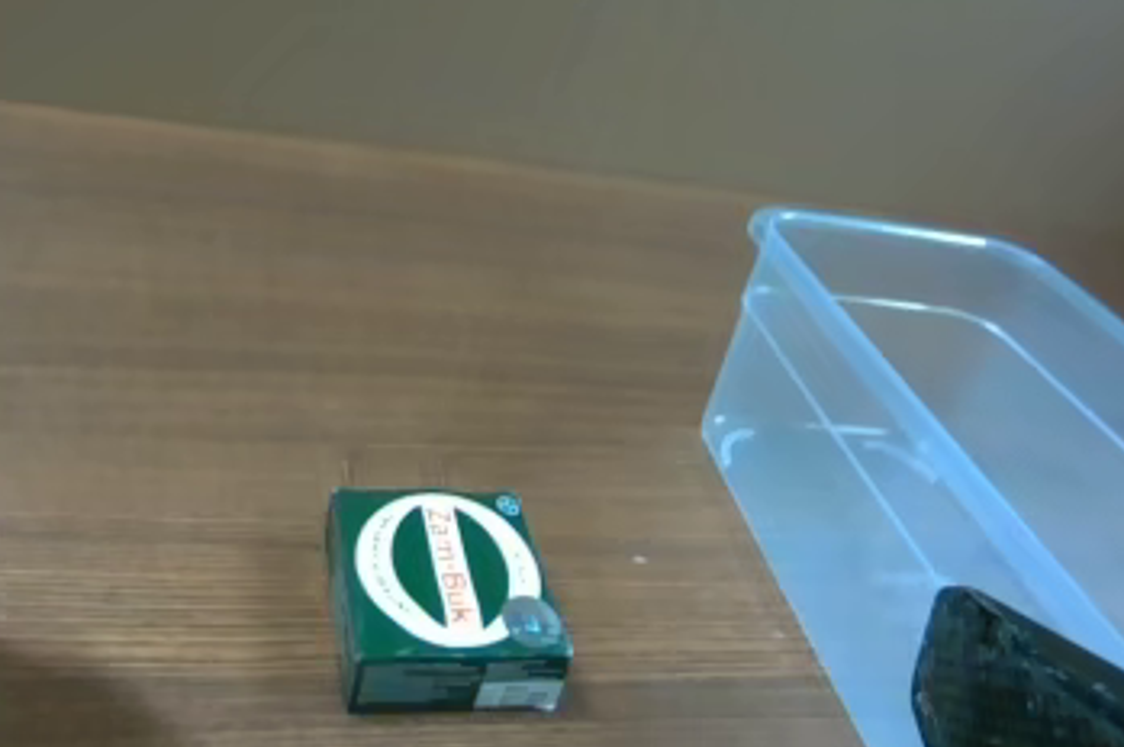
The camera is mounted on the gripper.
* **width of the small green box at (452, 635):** 6.2 cm
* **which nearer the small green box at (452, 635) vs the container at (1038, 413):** The small green box
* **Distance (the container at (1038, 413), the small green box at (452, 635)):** 26.9 cm
